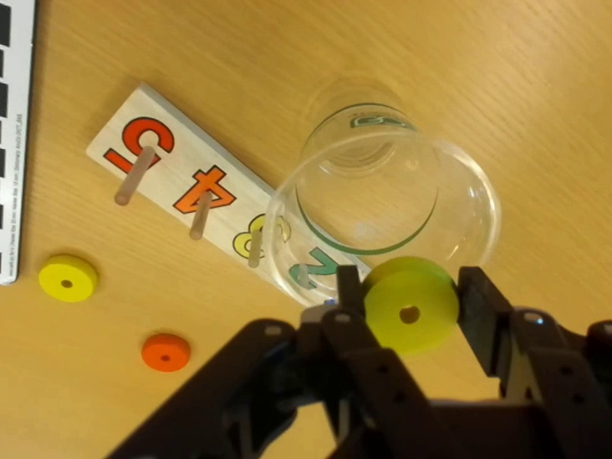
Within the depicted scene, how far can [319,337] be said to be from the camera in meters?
0.125

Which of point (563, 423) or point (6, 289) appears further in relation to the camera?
point (6, 289)

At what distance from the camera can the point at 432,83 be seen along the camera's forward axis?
0.851 ft

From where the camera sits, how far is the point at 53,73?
25.6cm

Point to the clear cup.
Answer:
[375,217]

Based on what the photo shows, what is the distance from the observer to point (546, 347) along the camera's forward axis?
0.105 meters

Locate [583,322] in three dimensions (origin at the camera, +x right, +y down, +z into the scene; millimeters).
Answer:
(227, 76, 372)

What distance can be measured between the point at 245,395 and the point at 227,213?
0.680 feet

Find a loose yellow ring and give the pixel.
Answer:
[69,271]

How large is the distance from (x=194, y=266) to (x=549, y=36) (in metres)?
0.262

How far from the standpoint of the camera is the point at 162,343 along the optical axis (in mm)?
370

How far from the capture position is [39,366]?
398mm

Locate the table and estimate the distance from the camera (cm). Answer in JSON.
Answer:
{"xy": [584, 127], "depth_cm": 27.4}

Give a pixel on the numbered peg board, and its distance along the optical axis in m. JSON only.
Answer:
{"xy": [183, 159], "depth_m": 0.274}

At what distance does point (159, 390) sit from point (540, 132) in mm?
367

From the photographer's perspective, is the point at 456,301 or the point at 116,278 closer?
the point at 456,301

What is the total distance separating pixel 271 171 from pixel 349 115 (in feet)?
0.213

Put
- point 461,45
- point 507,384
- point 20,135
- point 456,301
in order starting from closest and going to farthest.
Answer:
1. point 507,384
2. point 456,301
3. point 461,45
4. point 20,135

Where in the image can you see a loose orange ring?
(166, 348)

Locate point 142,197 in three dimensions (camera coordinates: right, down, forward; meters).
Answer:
(-0.103, -0.020, 0.302)

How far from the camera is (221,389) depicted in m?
0.097

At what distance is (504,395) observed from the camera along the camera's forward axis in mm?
125
